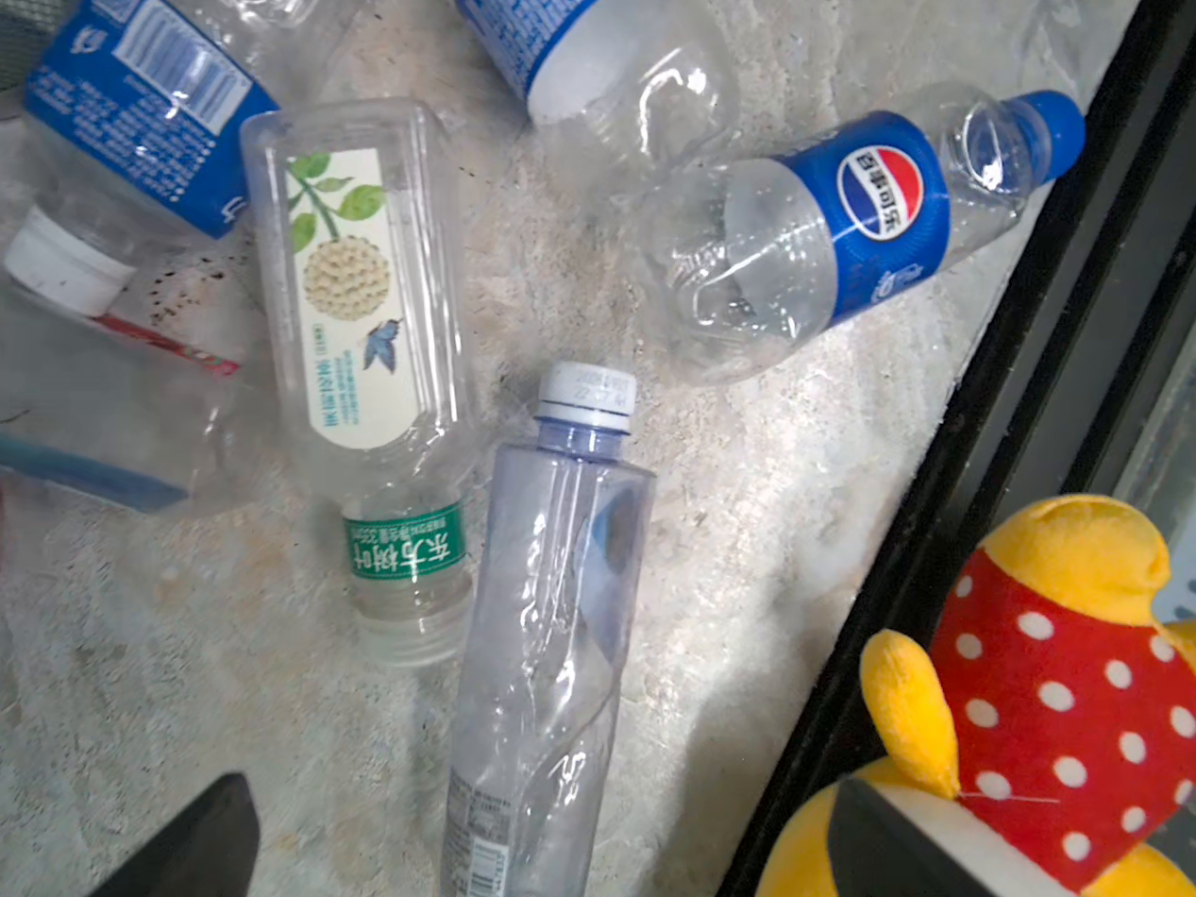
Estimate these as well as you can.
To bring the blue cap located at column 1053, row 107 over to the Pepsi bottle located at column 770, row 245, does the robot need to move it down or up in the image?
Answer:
Down.
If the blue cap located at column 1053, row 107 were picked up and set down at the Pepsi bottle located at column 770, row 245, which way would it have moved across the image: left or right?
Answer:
Left.
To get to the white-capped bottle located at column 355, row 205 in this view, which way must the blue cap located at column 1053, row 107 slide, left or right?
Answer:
Left.
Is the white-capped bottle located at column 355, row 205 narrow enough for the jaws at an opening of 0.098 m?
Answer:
Yes.
